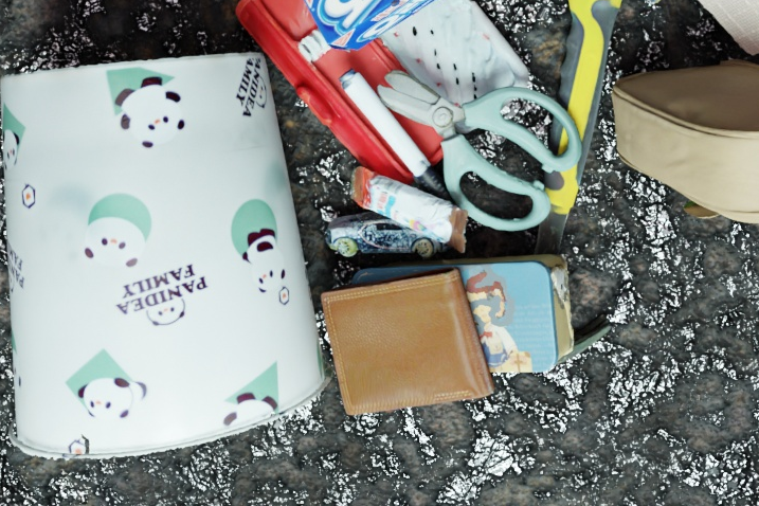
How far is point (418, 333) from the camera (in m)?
0.732
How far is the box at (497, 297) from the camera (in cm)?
77.8
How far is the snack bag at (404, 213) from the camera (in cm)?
76.2
